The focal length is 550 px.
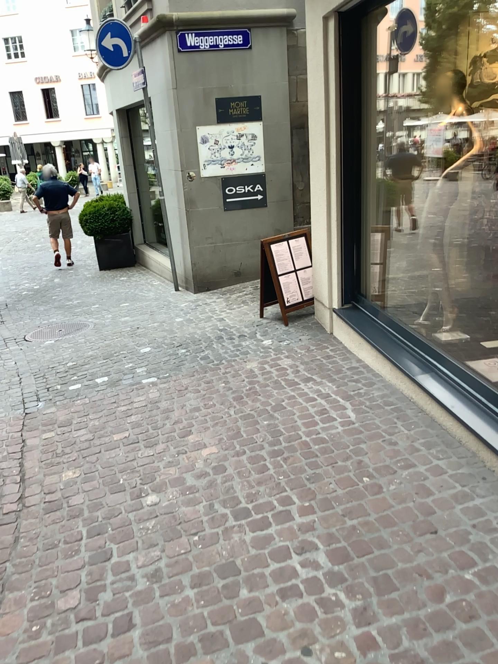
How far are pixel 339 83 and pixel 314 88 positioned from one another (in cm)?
24

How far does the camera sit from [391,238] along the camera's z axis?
4500 millimetres

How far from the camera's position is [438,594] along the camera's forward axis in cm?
195

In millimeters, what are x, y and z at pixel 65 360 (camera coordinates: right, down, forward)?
(-1655, 324, 4977)

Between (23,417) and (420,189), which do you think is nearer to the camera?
(23,417)

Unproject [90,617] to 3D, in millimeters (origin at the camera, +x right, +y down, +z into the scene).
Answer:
(-581, 1082, 2035)

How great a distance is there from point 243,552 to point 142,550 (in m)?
0.45

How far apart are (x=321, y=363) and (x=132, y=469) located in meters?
1.81

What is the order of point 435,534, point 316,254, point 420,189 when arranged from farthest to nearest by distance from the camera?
point 316,254, point 420,189, point 435,534

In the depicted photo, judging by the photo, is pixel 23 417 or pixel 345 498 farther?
pixel 23 417

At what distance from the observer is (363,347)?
4.15m

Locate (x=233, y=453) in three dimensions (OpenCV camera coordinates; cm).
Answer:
(-8, 72, 308)

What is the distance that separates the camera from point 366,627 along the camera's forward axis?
6.07 ft

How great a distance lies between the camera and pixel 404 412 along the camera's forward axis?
3.29 m

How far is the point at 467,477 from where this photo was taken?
260cm

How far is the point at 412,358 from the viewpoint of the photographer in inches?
139

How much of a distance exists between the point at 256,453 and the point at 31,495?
1.21m

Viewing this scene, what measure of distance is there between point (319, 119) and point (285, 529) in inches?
126

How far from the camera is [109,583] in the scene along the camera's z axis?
2.19 m

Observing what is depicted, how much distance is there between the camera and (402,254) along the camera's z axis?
4543 mm

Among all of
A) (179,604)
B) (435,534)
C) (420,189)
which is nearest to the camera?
(179,604)

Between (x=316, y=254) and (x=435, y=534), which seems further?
(x=316, y=254)

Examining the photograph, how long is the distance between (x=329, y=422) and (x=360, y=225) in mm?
1896
